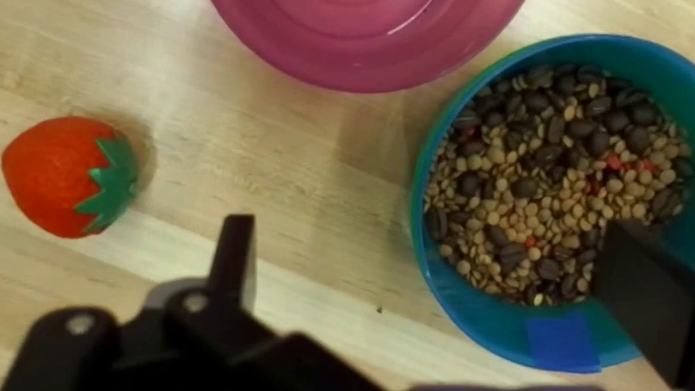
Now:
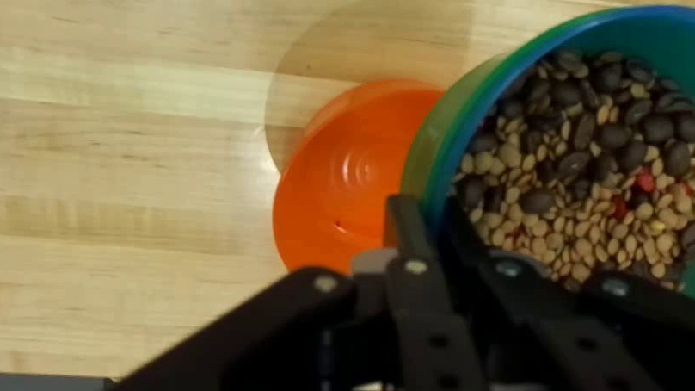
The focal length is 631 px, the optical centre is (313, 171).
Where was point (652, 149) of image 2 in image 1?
moved
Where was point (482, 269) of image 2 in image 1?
on the gripper
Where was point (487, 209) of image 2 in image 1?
moved
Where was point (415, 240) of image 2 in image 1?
on the gripper
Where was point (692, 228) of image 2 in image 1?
moved
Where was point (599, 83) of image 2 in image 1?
moved
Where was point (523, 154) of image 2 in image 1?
moved
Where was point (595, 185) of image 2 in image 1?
moved
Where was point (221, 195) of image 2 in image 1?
out of view
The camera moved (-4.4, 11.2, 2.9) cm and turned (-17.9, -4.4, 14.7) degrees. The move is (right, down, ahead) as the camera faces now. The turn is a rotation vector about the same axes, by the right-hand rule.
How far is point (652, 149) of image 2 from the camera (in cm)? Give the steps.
Same point in image 1: it moved, so can't triangulate
Estimated depth: about 19.4 cm
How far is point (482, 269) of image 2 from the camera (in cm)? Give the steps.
Same point in image 1: it moves with the camera, so can't triangulate
Estimated depth: about 12.8 cm
